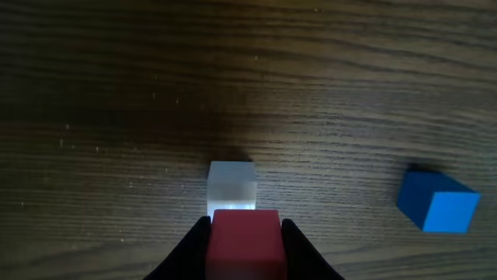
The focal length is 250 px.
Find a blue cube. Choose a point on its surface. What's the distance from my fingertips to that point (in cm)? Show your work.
Where the fingertips would meet: at (243, 233), depth ≈ 9.6 cm
Blue cube: at (437, 202), depth ≈ 13.7 cm
Ahead = object depth - fingertip depth = 13.7 - 9.6 = 4.1 cm
Right of the fingertips ≈ 10.7 cm
Down from the fingertips ≈ -0.2 cm
Total distance = √(ahead² + right² + down²) = √(4.1² + 10.7² + (-0.2)²) = 11.5 cm
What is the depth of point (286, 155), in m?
0.154
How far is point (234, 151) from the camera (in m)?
0.152
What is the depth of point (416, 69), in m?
0.140
